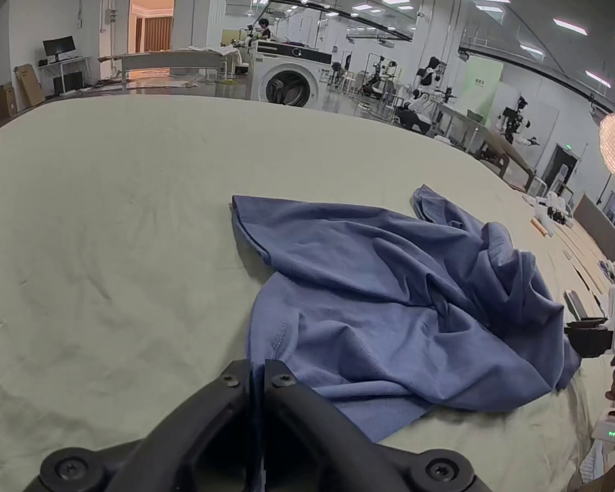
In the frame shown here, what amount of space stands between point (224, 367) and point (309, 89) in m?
2.129

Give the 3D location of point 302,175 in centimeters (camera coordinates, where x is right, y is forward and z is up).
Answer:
(-0.6, 40.9, 11.3)

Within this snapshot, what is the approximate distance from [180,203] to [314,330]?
22.2 centimetres

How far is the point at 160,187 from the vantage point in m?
0.295

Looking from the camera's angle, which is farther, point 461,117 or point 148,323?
point 461,117

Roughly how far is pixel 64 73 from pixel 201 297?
20.676 feet

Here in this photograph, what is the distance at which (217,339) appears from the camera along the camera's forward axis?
6.96 inches

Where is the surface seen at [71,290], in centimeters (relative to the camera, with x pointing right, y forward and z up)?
(-19.8, 15.6, -3.9)

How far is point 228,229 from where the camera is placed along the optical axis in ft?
0.879

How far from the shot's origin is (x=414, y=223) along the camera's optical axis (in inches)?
13.29

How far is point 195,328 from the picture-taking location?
177 millimetres

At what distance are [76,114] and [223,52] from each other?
1.279 metres

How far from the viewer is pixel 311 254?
26.9cm

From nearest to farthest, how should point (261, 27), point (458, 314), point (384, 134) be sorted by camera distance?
point (458, 314), point (384, 134), point (261, 27)

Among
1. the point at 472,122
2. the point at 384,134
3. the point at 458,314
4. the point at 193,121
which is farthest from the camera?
the point at 472,122

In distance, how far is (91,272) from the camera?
0.177 metres

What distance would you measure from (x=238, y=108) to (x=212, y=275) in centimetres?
64.4

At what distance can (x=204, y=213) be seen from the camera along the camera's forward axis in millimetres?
277

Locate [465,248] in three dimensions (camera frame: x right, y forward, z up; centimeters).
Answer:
(21.3, 31.5, -0.2)

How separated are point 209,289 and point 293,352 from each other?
0.099 m

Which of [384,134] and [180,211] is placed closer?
[180,211]

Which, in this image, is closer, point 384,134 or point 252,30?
point 384,134

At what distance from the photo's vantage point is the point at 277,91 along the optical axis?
189.2 cm
